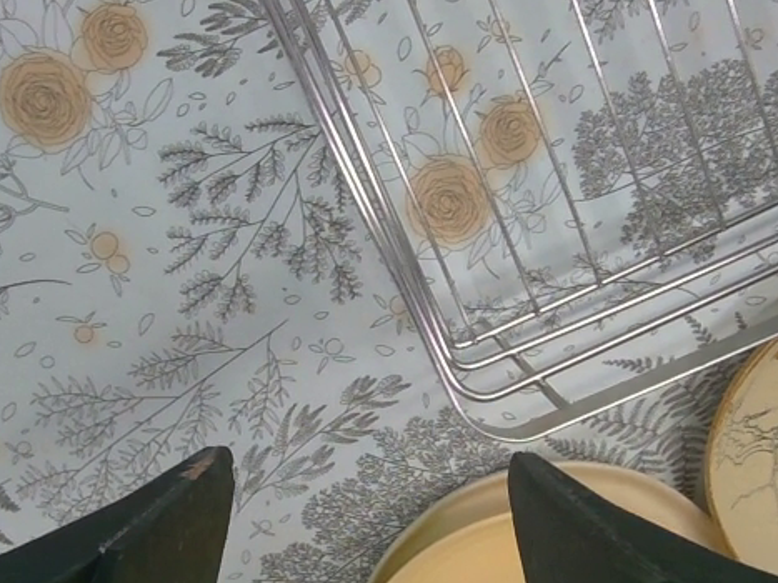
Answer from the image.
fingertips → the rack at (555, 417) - 19.6cm.
